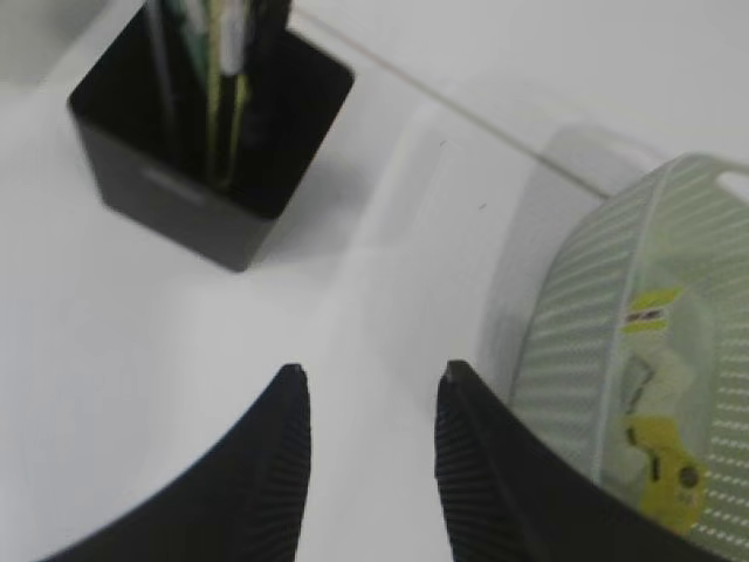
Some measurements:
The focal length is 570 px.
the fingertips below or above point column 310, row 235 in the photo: below
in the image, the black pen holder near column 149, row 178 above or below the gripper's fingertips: above
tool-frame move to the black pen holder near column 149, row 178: left by 3.0 in / up by 0.6 in / forward by 3.9 in
